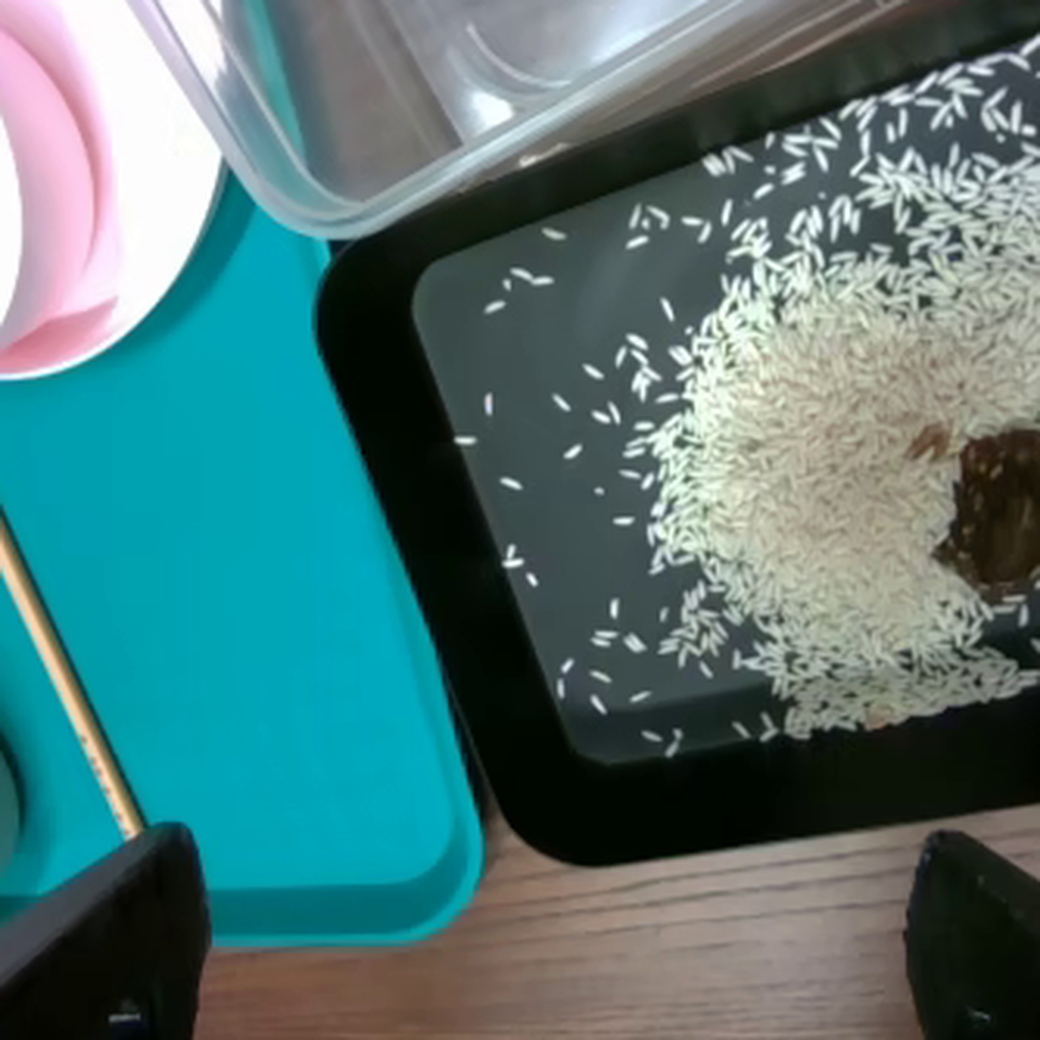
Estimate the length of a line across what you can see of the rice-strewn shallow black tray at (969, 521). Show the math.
Physical size ~ 19.5 cm
Edge pixels: (897, 28), (1011, 801)
Apparent size = sqrt((1011 - 897)**2 + (801 - 28)**2) = 781 px
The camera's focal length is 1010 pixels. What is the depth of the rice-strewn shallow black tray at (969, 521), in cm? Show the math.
Distance from the camera = focal length * physical size / apparent size = 1010 * 19.5 / 781 = 25.2 cm
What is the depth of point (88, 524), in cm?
35.0
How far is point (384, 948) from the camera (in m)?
0.376
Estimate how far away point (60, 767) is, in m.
0.388
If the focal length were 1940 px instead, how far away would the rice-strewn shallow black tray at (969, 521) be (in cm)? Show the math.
Distance from the camera = focal length * physical size / apparent size = 1940 * 19.5 / 781 = 48.4 cm
